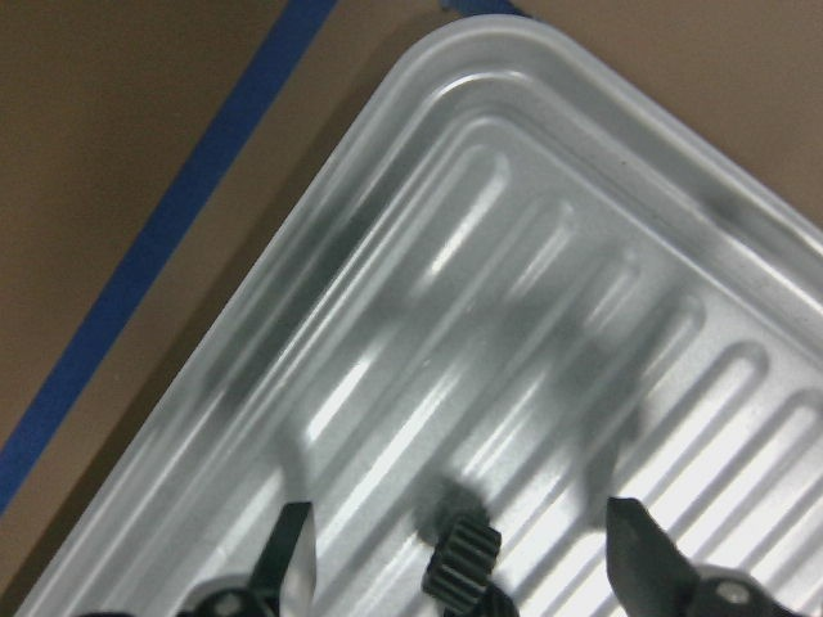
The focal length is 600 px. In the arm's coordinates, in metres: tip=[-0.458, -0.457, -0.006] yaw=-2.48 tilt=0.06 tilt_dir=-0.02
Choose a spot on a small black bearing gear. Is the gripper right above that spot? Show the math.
Small black bearing gear: pixel (463, 566)
Going straight down, the gripper lands at: (458, 523)
Error right in the image ≈ 0.001 m
Error up in the image ≈ -0.004 m
Image right, in the arm's axes = (cos(yaw), sin(yaw)) = (cos(-2.48), sin(-2.48)) = (-0.789, -0.614)
Image up, in the arm's axes = (-sin(yaw), cos(yaw)) = (0.614, -0.789)
Move = error right * image right + error up * image up = 0.001 * (-0.789, -0.614) + (-0.004) * (0.614, -0.789) = (-0.003, 0.003) m
Goal = tip + move = (-0.458, -0.457) + (-0.003, 0.003) = (-0.461, -0.454) m
Distance to move = sqrt((-0.003)^2 + 0.003^2) = 0.004 m
Lined up (within 0.02 m)? 0.004 < 0.02, so yes
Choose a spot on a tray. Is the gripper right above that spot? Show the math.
Tray: pixel (385, 192)
Going straight down, the gripper lands at: (458, 523)
Error right in the image ≈ -0.017 m
Error up in the image ≈ 0.088 m
Image right, in the arm's axes = (cos(yaw), sin(yaw)) = (cos(-2.48), sin(-2.48)) = (-0.789, -0.614)
Image up, in the arm's axes = (-sin(yaw), cos(yaw)) = (0.614, -0.789)
Move = error right * image right + error up * image up = -0.017 * (-0.789, -0.614) + 0.088 * (0.614, -0.789) = (0.067, -0.059) m
Goal = tip + move = (-0.458, -0.457) + (0.067, -0.059) = (-0.391, -0.516) m
Distance to move = sqrt(0.067^2 + (-0.059)^2) = 0.089 m
Lined up (within 0.02 m)? 0.089 >= 0.02, so no
